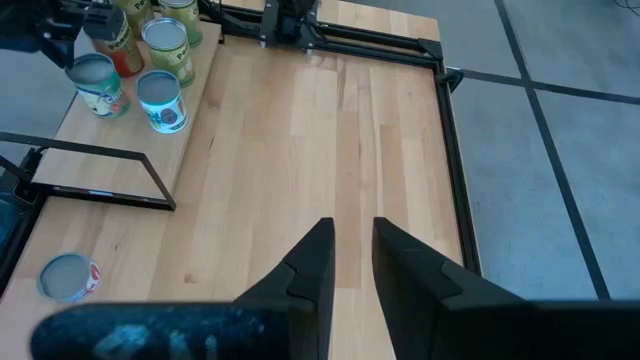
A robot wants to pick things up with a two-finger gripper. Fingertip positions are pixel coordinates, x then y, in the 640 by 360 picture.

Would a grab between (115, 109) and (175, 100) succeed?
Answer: No

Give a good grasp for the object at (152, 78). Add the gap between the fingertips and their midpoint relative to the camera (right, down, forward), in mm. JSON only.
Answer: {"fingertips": [[135, 107], [188, 94]], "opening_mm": 83, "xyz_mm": [-253, -125, 520]}

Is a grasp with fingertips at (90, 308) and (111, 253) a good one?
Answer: No

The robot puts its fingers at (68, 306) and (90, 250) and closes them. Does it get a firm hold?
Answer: Yes

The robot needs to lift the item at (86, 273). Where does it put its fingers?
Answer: [[54, 308], [90, 250]]

